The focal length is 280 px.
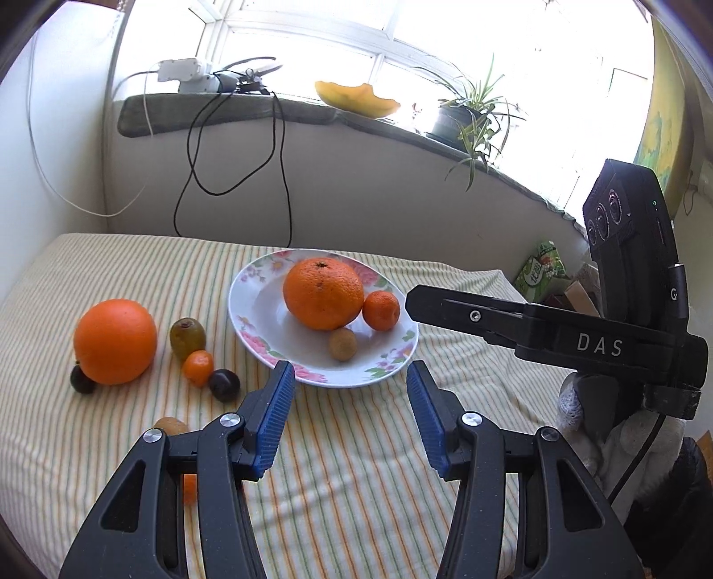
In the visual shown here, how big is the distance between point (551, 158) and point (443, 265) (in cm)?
171.3

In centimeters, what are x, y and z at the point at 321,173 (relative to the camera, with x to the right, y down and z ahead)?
(-6.7, -22.3, 48.9)

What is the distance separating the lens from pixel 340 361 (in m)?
0.232

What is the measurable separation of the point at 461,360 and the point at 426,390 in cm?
21.6

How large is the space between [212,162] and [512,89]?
1.569m

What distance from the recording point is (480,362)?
0.289m

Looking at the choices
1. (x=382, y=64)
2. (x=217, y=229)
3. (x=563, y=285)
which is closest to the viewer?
(x=217, y=229)

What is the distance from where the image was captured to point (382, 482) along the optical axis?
6.27 inches

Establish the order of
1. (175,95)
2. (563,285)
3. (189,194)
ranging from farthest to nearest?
(563,285)
(189,194)
(175,95)

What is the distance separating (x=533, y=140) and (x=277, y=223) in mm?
1661

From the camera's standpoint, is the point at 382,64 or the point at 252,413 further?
the point at 382,64

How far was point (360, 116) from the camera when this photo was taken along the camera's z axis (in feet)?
1.431

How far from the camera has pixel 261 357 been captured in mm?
182

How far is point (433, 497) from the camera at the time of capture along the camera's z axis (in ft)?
0.507

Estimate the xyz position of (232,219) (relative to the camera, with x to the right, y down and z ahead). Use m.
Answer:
(-0.247, -0.140, 0.495)

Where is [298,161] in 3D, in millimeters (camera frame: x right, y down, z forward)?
(-106, -239, 461)

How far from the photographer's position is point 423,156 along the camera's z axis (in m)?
0.509

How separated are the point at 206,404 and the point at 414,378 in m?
0.157

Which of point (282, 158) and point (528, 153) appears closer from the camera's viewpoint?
point (282, 158)

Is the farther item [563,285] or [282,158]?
[563,285]

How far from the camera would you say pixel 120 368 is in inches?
5.27

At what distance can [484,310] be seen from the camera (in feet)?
0.353

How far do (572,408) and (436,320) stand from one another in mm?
93
